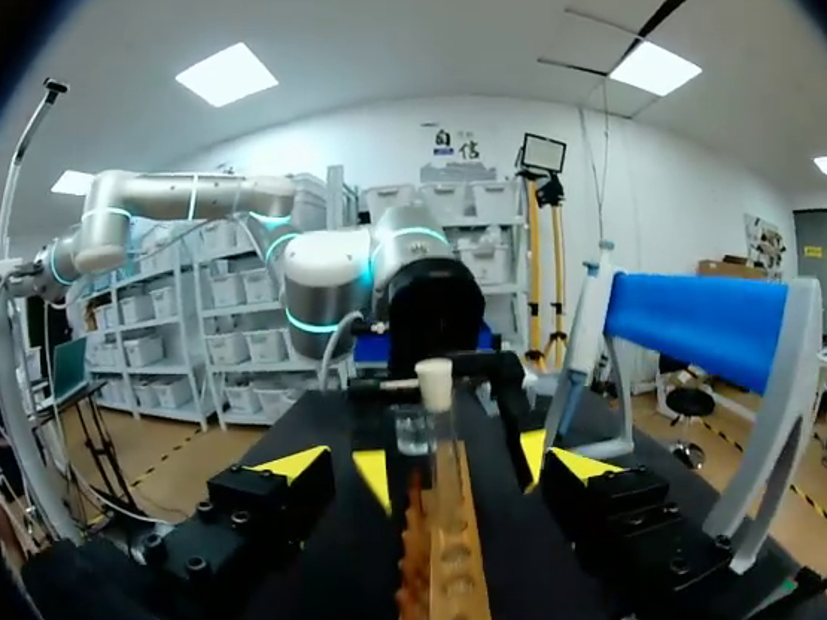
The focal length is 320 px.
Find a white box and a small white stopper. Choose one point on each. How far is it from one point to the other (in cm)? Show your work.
White box: at (227, 349), depth ≈ 188.4 cm
Small white stopper: at (435, 373), depth ≈ 17.6 cm
Gap in the image plane ≈ 152.5 cm
Depth gap = 188.4 - 17.6 = 170.8 cm
Distance = √(gap in the image plane² + depth gap²) = √(152.5² + 170.8²) = 229.0 cm
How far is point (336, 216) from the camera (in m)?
1.75
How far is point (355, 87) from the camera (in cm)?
181.3
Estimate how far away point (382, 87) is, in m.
1.87
